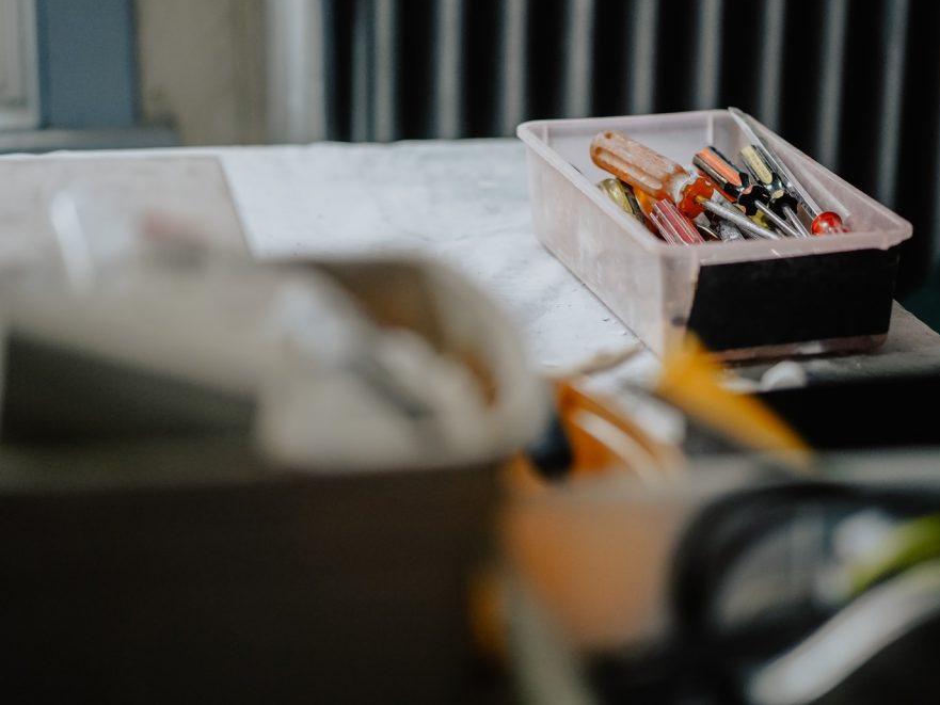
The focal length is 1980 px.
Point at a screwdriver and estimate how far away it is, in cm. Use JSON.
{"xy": [650, 171], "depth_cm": 151.4}
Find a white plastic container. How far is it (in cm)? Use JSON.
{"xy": [717, 273], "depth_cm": 135.5}
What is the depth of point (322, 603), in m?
0.960
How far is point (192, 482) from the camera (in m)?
0.928
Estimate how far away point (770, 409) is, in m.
1.155
